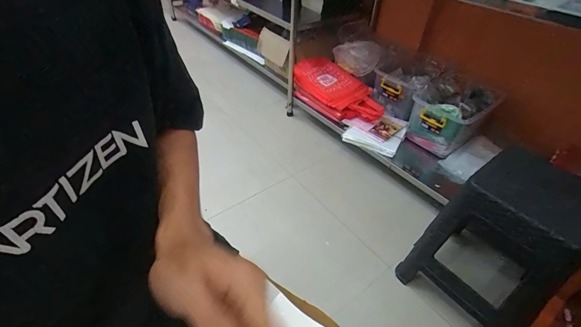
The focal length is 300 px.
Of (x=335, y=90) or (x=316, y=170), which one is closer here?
(x=335, y=90)

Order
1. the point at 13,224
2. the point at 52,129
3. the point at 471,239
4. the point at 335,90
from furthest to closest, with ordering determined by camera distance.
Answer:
the point at 335,90, the point at 471,239, the point at 52,129, the point at 13,224

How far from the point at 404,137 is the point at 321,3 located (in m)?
0.98

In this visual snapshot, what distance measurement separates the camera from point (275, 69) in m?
1.89

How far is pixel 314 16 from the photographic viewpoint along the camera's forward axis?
1.86 metres

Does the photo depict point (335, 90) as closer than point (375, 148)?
No

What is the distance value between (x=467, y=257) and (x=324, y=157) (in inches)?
33.08

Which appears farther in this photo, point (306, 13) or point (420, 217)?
point (306, 13)

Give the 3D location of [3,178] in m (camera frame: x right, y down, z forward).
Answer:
(-0.379, 0.019, 0.402)

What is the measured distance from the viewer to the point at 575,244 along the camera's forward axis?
0.92 m

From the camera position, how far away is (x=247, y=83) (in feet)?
6.77

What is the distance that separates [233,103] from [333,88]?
0.77 meters

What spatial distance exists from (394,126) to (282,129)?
0.67 m

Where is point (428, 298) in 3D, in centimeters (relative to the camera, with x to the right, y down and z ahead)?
(47.4, 46.3, 104.0)

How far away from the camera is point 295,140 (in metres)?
1.79

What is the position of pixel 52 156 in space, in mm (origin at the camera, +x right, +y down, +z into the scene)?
(-322, -10, 412)

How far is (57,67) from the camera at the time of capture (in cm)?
38.8

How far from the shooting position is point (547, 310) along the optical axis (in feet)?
2.96

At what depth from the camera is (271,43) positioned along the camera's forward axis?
6.185ft

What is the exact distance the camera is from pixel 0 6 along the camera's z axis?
35.2cm

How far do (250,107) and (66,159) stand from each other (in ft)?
5.27

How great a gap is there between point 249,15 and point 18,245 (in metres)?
2.13

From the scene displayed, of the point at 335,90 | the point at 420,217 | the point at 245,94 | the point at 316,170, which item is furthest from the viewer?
the point at 245,94
